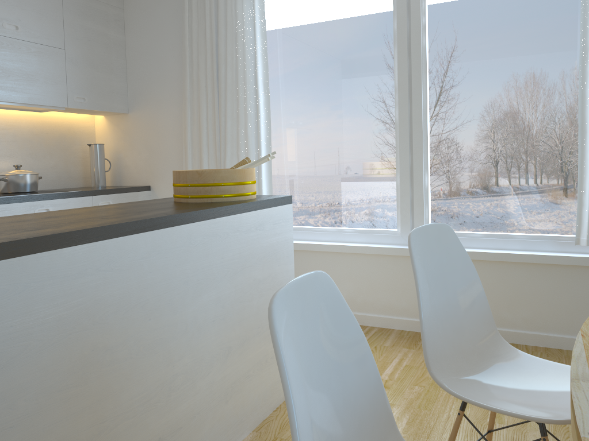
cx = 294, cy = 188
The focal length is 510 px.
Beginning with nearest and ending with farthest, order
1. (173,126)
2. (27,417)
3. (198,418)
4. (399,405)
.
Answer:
(27,417) < (198,418) < (399,405) < (173,126)

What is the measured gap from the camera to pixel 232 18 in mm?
3642

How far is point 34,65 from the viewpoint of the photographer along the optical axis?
3.44 m

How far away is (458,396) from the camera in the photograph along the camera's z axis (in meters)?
1.35

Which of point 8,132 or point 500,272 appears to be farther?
point 8,132

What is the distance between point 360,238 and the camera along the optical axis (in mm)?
3459

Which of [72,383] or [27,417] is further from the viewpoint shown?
[72,383]

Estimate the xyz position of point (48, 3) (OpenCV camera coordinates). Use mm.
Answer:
(-1712, -1285, 3536)

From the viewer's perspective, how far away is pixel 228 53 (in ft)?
12.0

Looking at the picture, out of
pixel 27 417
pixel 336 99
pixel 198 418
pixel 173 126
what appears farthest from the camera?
pixel 173 126

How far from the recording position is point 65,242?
50.7 inches

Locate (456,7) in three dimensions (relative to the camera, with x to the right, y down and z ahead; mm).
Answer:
(995, -1112, 3129)

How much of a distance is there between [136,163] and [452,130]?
2.52 m

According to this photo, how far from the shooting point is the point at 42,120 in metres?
3.93

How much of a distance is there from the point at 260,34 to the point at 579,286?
2568 mm

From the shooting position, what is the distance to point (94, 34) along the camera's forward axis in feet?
12.8

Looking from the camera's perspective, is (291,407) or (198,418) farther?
(198,418)

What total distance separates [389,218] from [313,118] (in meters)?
0.88

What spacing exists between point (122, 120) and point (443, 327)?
136 inches

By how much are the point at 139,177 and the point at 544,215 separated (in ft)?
9.89

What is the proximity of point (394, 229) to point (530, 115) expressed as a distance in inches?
42.6

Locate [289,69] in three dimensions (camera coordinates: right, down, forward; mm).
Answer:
(-39, -853, 3654)

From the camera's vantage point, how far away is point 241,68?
11.9 ft
